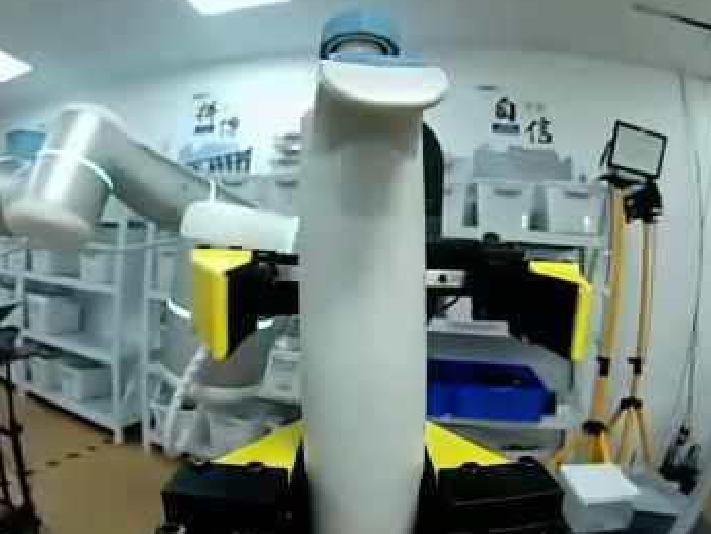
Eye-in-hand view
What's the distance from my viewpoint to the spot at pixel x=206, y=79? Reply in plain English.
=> Close to 2.85 m.
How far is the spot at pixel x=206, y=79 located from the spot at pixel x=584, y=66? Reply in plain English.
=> approx 2.61 m
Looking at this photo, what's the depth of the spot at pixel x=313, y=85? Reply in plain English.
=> Maybe 2.65 m.
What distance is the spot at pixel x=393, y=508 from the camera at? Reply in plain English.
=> The depth is 0.08 m.
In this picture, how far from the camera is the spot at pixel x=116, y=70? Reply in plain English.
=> Maybe 2.95 m.
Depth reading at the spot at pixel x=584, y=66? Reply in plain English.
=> Around 2.26 m.
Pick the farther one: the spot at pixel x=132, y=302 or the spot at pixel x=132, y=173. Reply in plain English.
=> The spot at pixel x=132, y=302, I'd say.
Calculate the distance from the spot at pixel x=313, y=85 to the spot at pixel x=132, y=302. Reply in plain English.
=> Best guess: 1.86 m.
